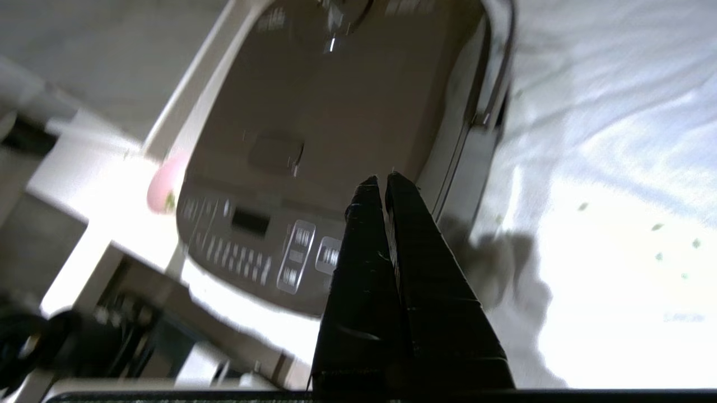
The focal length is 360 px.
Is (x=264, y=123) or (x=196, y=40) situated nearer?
(x=264, y=123)

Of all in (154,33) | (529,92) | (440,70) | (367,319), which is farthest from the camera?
(154,33)

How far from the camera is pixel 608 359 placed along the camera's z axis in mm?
309

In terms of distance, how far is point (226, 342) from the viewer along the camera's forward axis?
21.24 inches

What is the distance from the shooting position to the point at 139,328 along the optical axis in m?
0.548

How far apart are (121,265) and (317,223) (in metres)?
0.690

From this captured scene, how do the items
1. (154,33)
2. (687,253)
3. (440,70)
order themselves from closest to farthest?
(440,70) → (687,253) → (154,33)

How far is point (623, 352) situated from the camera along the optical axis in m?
0.307

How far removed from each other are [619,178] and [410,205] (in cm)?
35.1

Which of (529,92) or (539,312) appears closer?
(539,312)

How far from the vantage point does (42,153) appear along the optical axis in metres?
1.041

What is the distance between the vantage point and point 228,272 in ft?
0.968

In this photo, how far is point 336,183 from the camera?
264mm

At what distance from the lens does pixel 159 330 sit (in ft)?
1.778

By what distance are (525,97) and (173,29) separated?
67.4 centimetres

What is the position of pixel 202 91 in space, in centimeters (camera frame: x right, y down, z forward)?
(-34.4, -24.3, 78.7)

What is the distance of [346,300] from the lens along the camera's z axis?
77 mm

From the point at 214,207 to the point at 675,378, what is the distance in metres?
0.409

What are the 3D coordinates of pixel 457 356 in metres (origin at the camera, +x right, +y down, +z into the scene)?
(0.018, 0.028, 0.065)

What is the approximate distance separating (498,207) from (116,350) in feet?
1.852

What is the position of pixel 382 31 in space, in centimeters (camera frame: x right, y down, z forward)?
(1.8, -13.8, 28.9)

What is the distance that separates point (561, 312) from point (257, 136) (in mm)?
323

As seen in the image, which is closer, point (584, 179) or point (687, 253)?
point (687, 253)
